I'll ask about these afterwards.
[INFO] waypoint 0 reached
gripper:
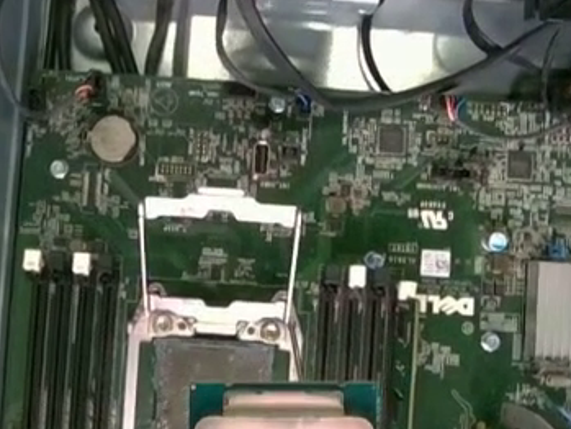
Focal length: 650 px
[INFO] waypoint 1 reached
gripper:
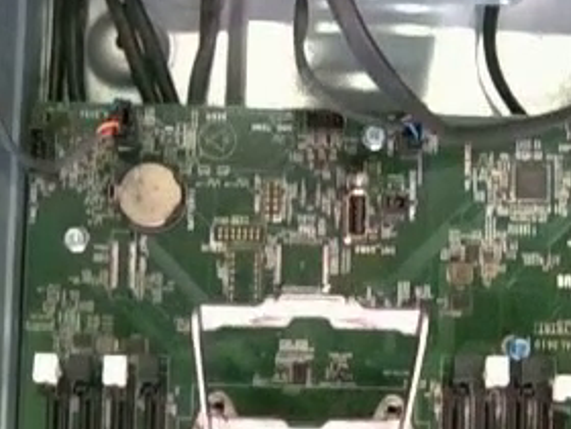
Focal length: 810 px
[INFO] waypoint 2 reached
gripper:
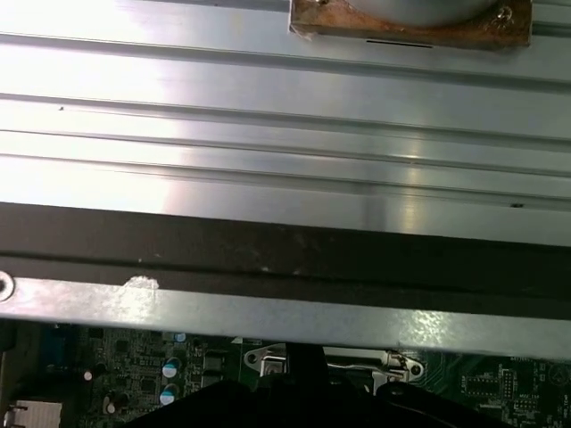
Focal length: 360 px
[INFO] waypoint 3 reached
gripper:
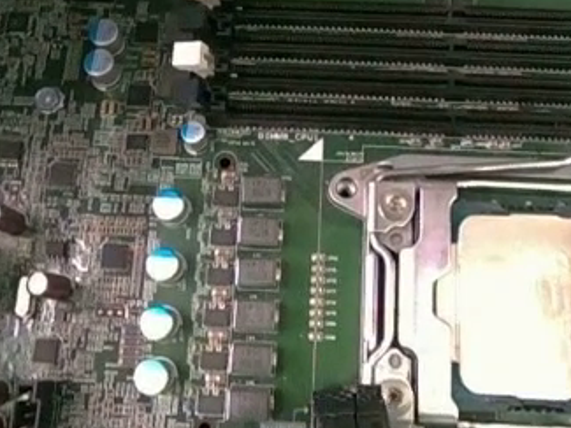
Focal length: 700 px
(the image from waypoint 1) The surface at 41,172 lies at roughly 26 centimetres from the camera.
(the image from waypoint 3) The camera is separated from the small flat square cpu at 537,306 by 17 centimetres.
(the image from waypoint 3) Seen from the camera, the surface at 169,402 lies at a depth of 17 centimetres.
